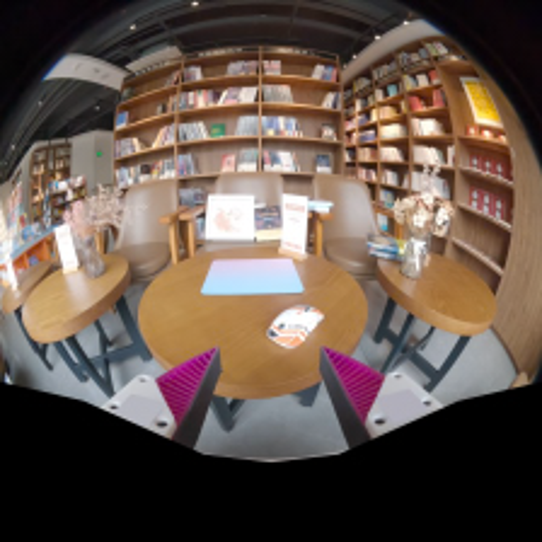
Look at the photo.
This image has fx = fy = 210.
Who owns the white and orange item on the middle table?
The photo can't tell that.
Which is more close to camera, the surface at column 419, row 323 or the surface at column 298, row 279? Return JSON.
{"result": "surface at column 298, row 279"}
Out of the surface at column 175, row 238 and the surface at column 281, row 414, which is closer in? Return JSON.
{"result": "surface at column 281, row 414"}
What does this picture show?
A gripper reaches toward a round wooden table in a room lined with bookshelves, with chairs and dried flowers nearby.
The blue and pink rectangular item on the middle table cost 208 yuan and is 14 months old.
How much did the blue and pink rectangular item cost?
208 yuan
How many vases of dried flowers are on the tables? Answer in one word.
Two
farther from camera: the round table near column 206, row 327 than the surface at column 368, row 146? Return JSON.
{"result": false}
